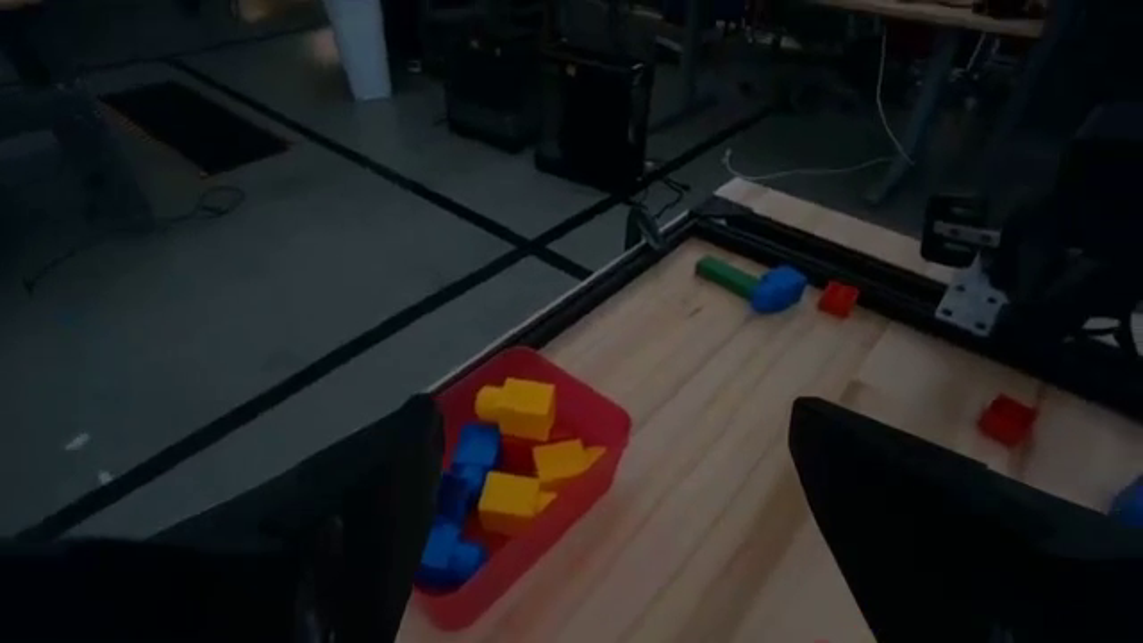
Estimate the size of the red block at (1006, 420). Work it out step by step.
True size ≈ 3.6 cm
Endpoints: (997, 440), (1016, 402)
Size in the image = √((1016 − 997)² + (440 − 402)²) = 42 px
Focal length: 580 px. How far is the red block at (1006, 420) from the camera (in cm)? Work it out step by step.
Depth = focal length × true size ÷ size in the image = 580 × 3.6 ÷ 42 = 49.7 cm
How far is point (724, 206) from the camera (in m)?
0.765
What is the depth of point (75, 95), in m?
2.093
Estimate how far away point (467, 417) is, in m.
0.451
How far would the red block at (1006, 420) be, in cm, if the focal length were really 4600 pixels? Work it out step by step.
Depth = focal length × true size ÷ size in the image = 4600 × 3.6 ÷ 42 = 394.3 cm
